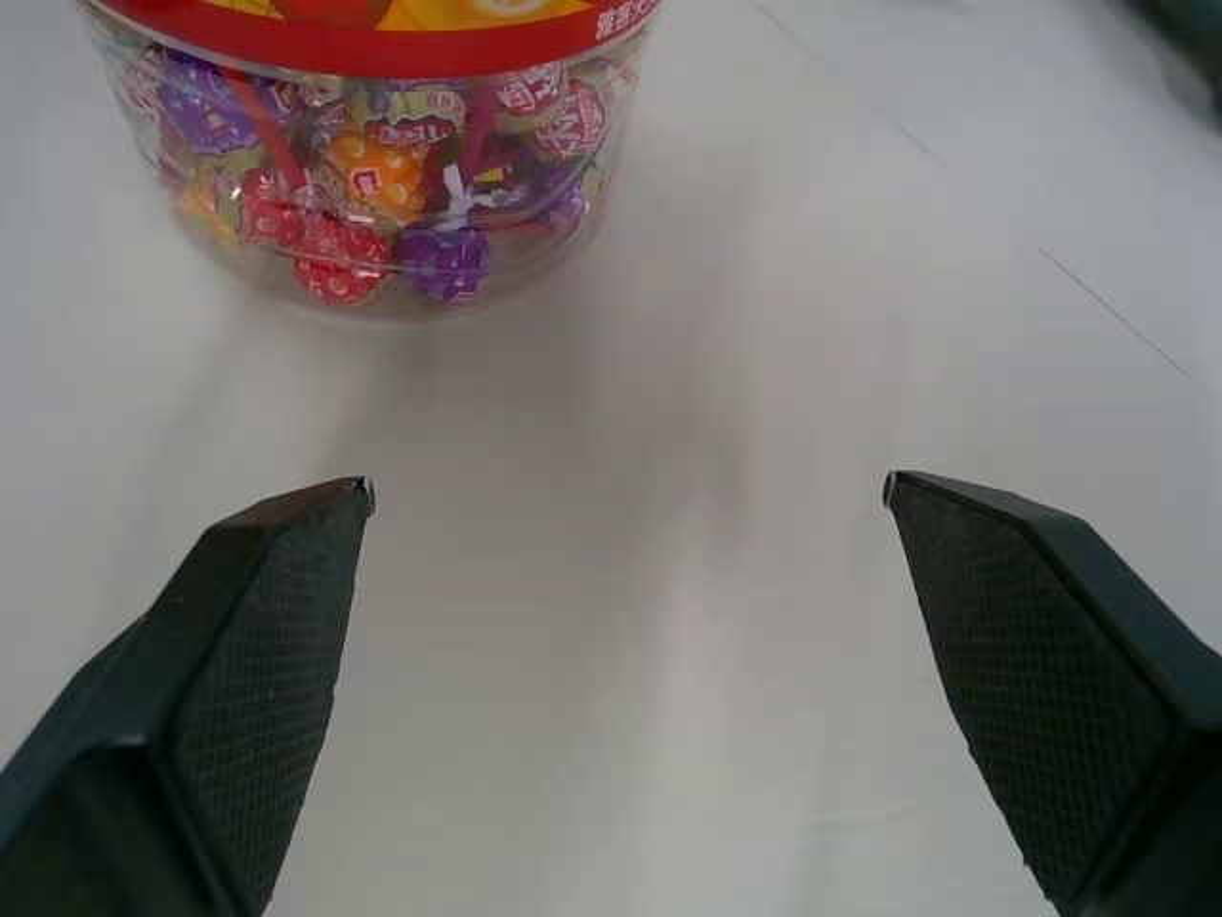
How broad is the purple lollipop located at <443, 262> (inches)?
0.8 in
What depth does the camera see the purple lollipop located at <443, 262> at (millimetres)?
174 mm
